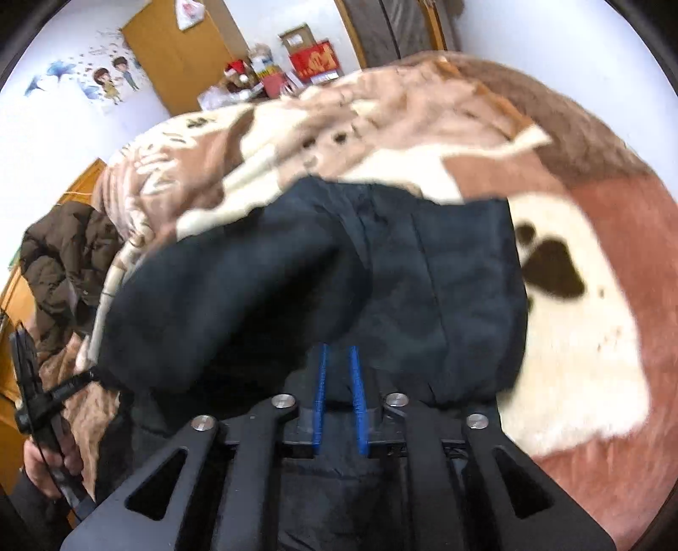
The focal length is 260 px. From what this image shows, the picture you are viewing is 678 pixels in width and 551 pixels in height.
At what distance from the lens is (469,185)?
0.277m

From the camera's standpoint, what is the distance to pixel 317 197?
0.759 ft

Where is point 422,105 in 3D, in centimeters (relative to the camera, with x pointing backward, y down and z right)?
(-41.6, -36.5, 17.2)

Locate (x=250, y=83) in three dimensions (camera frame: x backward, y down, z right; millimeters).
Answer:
(-1474, -1554, -673)

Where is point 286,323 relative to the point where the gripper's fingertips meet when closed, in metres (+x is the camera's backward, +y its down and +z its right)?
(-0.033, -0.012, -0.034)

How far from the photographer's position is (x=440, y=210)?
0.688ft

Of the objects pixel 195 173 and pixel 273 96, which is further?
pixel 273 96

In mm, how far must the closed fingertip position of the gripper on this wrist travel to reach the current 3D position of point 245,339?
67

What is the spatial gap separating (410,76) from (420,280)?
25.96 inches

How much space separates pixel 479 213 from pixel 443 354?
123 millimetres

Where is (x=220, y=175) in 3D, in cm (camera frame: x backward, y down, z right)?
(-51.4, -25.1, -26.7)

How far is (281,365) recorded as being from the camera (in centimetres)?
15.8

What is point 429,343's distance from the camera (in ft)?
0.512

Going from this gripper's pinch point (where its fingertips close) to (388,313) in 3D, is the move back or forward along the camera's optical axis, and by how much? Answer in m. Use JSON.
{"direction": "forward", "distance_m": 0.041}

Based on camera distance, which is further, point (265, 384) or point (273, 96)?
point (273, 96)

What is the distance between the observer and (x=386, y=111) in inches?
17.31

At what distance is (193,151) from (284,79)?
6.433 feet

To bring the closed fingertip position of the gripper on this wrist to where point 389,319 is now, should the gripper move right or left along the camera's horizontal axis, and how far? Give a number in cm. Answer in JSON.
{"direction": "right", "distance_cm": 3.3}

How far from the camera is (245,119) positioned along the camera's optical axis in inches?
21.32

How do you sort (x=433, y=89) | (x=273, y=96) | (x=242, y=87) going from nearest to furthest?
(x=433, y=89) < (x=242, y=87) < (x=273, y=96)

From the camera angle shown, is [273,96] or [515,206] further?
[273,96]

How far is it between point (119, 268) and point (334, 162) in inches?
23.45

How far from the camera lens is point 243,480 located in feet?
0.146

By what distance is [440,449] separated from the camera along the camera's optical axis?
54 mm

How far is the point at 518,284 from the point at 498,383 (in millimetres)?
72

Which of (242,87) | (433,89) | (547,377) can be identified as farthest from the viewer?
(242,87)

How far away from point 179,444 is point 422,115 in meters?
0.559
